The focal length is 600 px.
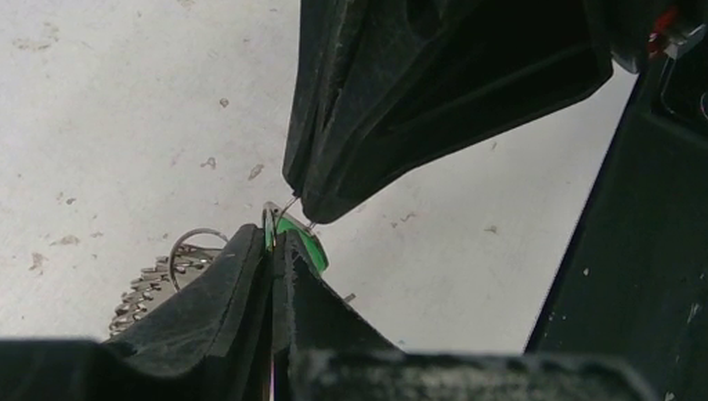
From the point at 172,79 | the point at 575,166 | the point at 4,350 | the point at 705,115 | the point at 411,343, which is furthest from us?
the point at 705,115

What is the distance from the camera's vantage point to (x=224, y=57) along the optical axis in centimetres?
33.0

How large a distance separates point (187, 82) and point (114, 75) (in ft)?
0.131

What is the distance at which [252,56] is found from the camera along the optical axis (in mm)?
333

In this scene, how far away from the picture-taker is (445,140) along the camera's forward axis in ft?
0.501

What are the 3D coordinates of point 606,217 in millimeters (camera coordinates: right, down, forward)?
(133, 9, 333)

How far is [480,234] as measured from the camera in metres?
0.316

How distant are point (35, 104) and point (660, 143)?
1.144ft

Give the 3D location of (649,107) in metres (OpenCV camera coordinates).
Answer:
(0.173, -0.056, 0.369)

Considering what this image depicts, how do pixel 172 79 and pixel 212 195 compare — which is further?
pixel 172 79

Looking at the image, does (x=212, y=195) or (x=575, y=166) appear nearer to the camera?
(x=212, y=195)

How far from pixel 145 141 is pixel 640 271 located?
10.38 inches

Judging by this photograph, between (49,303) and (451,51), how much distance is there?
0.221m

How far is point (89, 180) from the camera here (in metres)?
0.286

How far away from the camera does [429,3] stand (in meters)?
0.097

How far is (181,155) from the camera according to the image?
301 millimetres

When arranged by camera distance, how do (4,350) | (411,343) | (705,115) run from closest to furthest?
(4,350)
(411,343)
(705,115)

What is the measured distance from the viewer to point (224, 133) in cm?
31.1

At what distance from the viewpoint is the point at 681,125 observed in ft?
1.204

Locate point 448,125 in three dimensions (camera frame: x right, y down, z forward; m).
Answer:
(0.023, -0.019, 0.149)

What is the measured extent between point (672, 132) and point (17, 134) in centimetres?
36.5

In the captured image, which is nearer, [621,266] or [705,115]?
[621,266]

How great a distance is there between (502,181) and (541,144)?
36 millimetres
